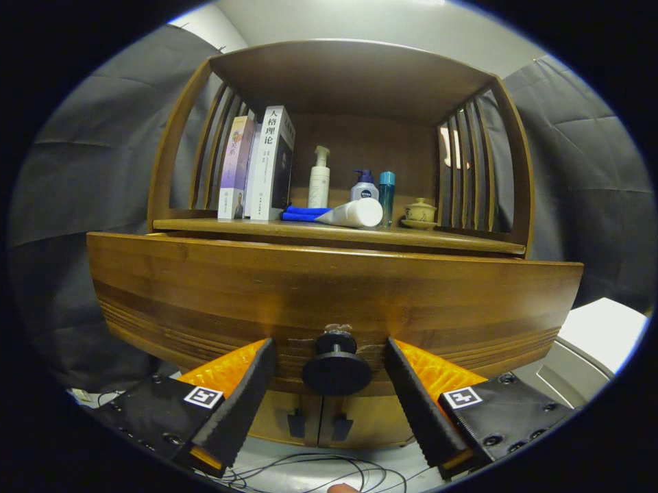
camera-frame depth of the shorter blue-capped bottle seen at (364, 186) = 46 centimetres
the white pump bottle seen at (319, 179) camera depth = 46 centimetres
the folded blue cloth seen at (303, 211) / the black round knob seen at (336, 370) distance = 35 centimetres
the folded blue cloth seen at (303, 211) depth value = 42 centimetres
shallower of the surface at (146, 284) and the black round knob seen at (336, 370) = the black round knob seen at (336, 370)
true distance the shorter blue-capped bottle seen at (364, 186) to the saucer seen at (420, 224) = 16 centimetres
